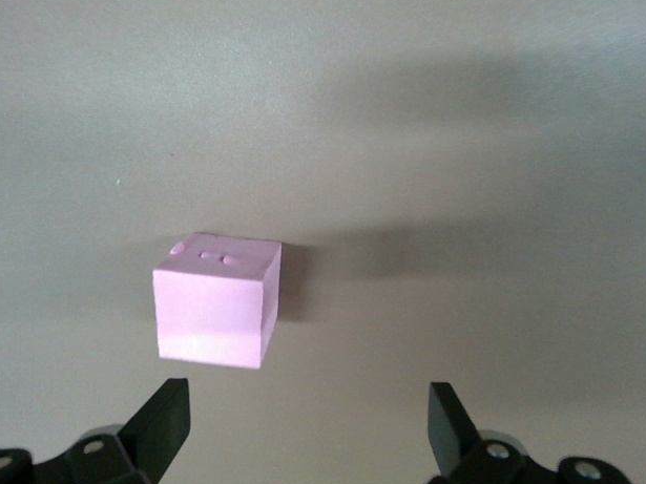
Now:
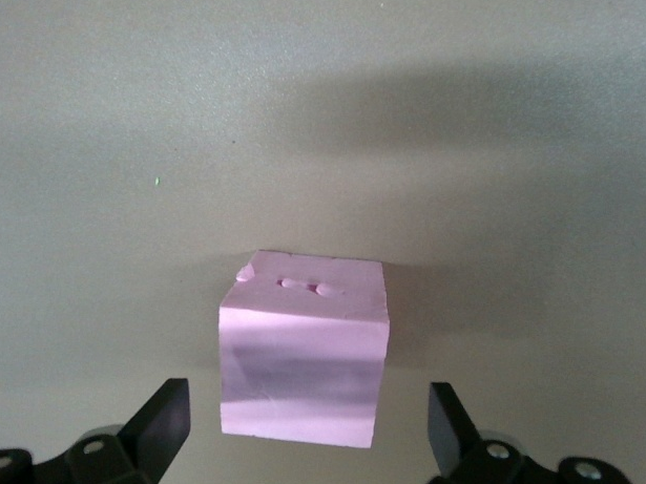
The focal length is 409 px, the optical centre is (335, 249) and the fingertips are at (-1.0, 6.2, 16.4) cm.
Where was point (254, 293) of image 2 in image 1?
[179, 261]
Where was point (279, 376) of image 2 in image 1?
[195, 318]
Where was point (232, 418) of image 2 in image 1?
[166, 347]
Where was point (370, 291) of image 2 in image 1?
[260, 261]
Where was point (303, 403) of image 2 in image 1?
[212, 335]
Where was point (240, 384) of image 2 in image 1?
[169, 324]
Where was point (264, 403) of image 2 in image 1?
[186, 336]
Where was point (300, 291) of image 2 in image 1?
[212, 260]
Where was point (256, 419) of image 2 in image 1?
[182, 347]
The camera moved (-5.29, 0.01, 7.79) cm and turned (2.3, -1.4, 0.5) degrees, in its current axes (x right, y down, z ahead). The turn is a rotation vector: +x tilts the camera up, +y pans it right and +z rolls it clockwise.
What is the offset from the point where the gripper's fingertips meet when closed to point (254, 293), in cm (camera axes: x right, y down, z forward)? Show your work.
Same point in image 1: (179, 261)
Lens distortion: small
With the camera's turn undone = (179, 261) rotated by (-2.3, 1.4, -0.5) degrees = (190, 279)
Disparity in x = 190 − 254 = -64 px
Pixels from centre = 190 − 335 = -145 px
Depth = (focal length × move right − pixels from centre × move ahead) ÷ disparity = (409 × (-5.29) − (-145) × 7.79) ÷ (-64) = (-2163.61 − (-1129.55)) ÷ (-64) = -1034.06 ÷ (-64) = 16.2 cm
Right of the camera = (x − centre x) × depth ÷ focal length = (254 − 335) × 16.2 ÷ 409 = -3.2 cm
Down from the camera = (y − centre y) × depth ÷ focal length = (293 − 249) × 16.2 ÷ 409 = 1.7 cm
Offset = (right, down, depth) − fingertips = (-3.2, 1.7, 16.2) − (-1.0, 6.2, 16.4) = (-2.2, -4.5, -0.2) cm
Between the fingers? no
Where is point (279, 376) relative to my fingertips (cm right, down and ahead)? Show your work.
Same point in image 1: (195, 318)
Lens distortion: small
With the camera's turn undone = (195, 318) rotated by (-2.3, 1.4, -0.5) degrees = (206, 336)
Disparity in x = 206 − 279 = -73 px
Pixels from centre = 206 − 335 = -129 px
Depth = (focal length × move right − pixels from centre × move ahead) ÷ disparity = (409 × (-5.29) − (-129) × 7.79) ÷ (-73) = (-2163.61 − (-1004.91)) ÷ (-73) = -1158.7 ÷ (-73) = 15.9 cm
Right of the camera = (x − centre x) × depth ÷ focal length = (279 − 335) × 15.9 ÷ 409 = -2.2 cm
Down from the camera = (y − centre y) × depth ÷ focal length = (376 − 249) × 15.9 ÷ 409 = 4.9 cm
Offset = (right, down, depth) − fingertips = (-2.2, 4.9, 15.9) − (-1.0, 6.2, 16.4) = (-1.2, -1.3, -0.5) cm
Between the fingers? maybe
